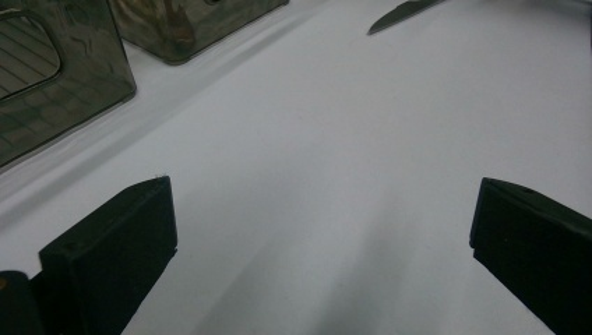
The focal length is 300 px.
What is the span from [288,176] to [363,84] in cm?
10.6

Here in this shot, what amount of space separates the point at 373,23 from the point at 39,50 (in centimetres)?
26.0

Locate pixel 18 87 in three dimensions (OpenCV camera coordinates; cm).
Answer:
(-12.8, -3.7, 13.9)

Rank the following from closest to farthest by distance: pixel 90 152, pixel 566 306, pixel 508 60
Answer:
pixel 566 306 < pixel 90 152 < pixel 508 60

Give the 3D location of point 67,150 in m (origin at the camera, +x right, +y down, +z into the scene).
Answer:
(-0.122, -0.009, 0.161)

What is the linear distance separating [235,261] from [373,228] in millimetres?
69

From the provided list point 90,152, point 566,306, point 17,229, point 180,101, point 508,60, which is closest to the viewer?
point 566,306

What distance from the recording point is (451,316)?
130 millimetres

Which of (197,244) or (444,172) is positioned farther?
(444,172)

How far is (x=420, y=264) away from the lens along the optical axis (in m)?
0.14

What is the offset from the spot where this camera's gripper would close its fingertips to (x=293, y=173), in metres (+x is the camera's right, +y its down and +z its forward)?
(-0.011, -0.004, 0.055)

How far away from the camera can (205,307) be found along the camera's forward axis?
0.12 m

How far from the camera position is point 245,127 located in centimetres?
18.6

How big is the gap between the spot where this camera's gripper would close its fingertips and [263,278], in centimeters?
5.1

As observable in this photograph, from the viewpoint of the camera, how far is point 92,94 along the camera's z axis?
0.539 ft

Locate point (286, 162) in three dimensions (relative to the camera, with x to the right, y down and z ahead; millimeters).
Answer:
(-5, -3, 173)

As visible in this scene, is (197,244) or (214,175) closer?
(197,244)

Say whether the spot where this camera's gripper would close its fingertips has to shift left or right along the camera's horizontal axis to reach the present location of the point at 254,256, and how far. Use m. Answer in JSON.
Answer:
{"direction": "left", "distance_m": 0.028}

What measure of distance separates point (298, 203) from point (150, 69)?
0.14 m

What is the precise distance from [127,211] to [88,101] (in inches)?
5.18

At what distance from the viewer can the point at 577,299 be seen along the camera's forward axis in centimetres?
6.1

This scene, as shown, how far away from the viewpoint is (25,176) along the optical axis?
149 mm

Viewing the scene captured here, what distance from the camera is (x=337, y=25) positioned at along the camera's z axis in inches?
11.01

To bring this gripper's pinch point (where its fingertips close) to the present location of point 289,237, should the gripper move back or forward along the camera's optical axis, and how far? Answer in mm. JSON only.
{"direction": "forward", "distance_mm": 31}

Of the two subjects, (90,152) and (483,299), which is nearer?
(483,299)

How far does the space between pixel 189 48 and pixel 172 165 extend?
9.4 centimetres

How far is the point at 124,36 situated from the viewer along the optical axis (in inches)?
8.61
